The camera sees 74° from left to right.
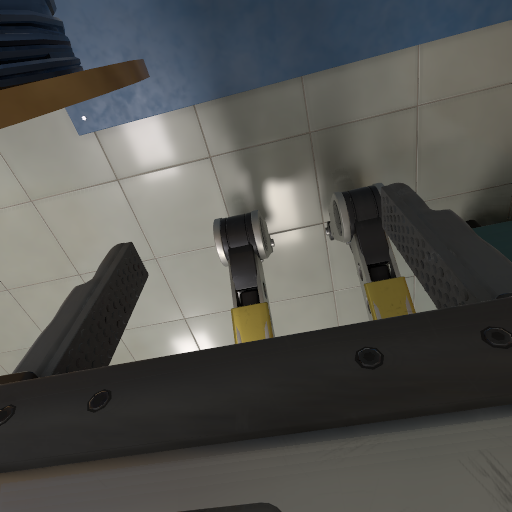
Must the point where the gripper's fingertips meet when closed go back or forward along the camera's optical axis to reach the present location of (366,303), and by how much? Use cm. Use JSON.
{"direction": "forward", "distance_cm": 47.4}

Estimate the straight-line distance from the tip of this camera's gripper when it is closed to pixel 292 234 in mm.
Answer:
1020

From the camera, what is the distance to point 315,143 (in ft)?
3.266

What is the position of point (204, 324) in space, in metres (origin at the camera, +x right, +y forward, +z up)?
(-0.213, 1.392, -0.283)

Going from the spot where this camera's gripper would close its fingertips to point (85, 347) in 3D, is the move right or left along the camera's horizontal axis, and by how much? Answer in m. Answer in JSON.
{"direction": "left", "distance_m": 0.054}

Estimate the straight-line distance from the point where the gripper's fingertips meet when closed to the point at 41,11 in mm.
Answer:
212

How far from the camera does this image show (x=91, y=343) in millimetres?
111

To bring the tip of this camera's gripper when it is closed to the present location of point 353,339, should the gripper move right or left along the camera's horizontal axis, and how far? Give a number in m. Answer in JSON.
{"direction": "right", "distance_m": 0.018}

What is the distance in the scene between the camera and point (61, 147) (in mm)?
998

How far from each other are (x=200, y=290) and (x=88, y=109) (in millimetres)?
695

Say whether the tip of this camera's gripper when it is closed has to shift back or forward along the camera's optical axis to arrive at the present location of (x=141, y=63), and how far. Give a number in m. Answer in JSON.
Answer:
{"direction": "forward", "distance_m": 0.083}

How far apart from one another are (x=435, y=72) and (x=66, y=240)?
1.247 m

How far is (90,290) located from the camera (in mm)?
124

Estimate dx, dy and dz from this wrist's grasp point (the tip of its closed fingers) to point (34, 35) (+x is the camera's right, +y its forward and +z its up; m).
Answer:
(-0.126, 0.040, 0.116)

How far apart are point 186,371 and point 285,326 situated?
1.369 meters

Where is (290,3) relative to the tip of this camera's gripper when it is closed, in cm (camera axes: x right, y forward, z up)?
(8.1, 63.8, 58.2)

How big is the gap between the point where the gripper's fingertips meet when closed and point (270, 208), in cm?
96.9

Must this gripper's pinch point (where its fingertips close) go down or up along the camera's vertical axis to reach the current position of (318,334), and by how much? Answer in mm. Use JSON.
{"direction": "down", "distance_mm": 25}

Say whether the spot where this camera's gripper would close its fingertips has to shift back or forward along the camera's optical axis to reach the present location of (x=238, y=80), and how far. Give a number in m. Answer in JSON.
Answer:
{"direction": "forward", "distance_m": 0.725}

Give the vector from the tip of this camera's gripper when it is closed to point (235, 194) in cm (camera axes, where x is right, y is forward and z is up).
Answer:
(-6.6, 92.9, 18.7)
